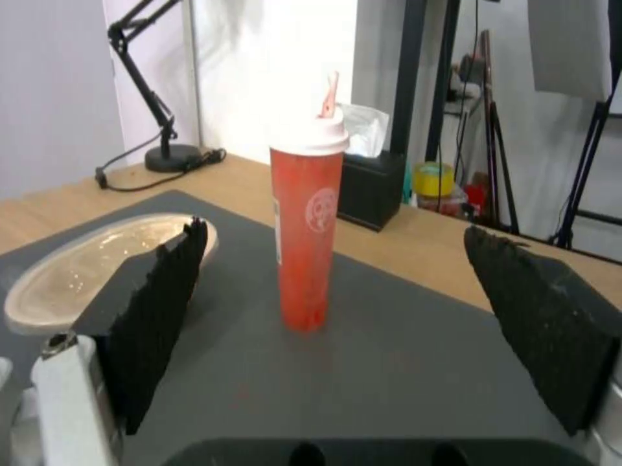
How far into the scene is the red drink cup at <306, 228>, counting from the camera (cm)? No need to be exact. About 33 cm from the camera.
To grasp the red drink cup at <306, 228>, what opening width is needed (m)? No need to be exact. 0.07 m
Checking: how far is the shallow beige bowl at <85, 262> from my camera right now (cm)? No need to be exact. Depth: 37 cm.
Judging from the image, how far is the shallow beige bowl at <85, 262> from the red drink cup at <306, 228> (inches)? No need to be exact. Best guess: 11 in.
